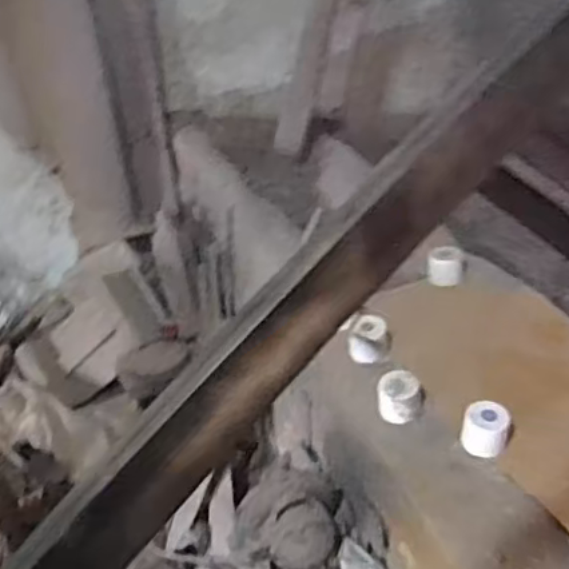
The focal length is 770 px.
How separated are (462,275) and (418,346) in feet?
0.639

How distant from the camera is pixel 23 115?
1933mm

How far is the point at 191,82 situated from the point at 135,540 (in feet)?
5.950

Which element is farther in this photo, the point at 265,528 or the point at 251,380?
the point at 265,528

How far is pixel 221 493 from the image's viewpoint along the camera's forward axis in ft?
5.619

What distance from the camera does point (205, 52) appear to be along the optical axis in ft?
6.782

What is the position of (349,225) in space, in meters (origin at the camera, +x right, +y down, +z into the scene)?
(0.035, -0.031, 0.412)

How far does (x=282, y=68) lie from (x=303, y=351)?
6.175 feet

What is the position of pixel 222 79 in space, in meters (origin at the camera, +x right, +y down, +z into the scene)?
(-0.169, -0.557, 2.133)

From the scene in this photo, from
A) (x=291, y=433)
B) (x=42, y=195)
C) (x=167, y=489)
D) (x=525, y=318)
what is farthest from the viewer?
(x=42, y=195)

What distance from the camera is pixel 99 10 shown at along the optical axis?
186.8 centimetres

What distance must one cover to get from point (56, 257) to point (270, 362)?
6.306ft

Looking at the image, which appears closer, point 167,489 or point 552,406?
point 167,489

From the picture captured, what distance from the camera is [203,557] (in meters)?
1.683

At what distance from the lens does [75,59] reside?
6.222ft

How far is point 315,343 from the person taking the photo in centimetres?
42.9

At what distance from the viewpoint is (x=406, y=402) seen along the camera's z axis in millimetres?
1175

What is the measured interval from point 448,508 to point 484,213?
2.961 ft

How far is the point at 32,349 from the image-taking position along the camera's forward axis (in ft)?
6.612

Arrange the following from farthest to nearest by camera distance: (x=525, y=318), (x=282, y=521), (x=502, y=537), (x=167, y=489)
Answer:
(x=525, y=318) > (x=282, y=521) > (x=502, y=537) > (x=167, y=489)

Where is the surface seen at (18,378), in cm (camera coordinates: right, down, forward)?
(-68.3, 24.2, 197.8)

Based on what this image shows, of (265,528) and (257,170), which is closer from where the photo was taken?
(265,528)

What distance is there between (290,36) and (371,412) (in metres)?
1.268
